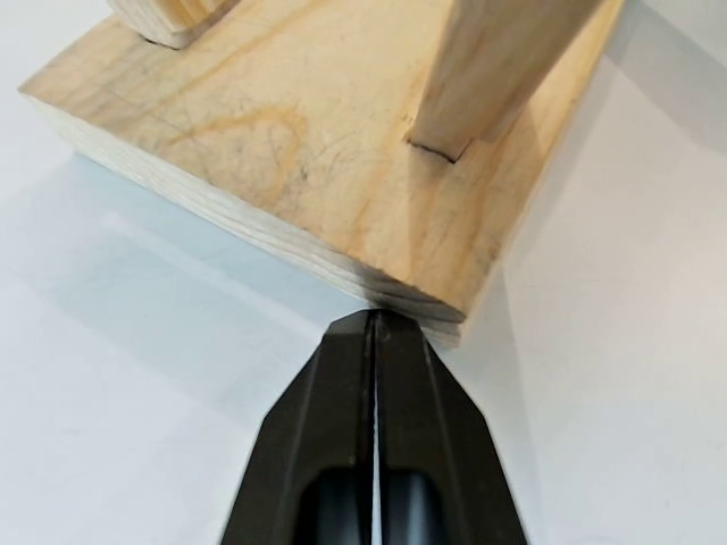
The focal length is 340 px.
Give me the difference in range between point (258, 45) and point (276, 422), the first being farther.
about 0.048 metres
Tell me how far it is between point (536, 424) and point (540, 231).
about 0.062 metres
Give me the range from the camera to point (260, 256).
about 0.115 metres
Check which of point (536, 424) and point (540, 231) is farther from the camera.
point (540, 231)
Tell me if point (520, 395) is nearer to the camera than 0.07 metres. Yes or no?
no
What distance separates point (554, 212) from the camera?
about 0.119 metres
